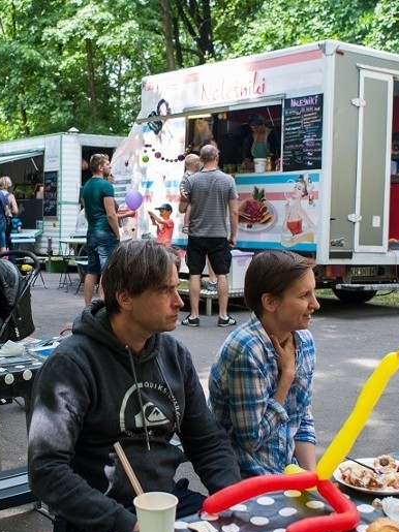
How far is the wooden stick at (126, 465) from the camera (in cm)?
208.8
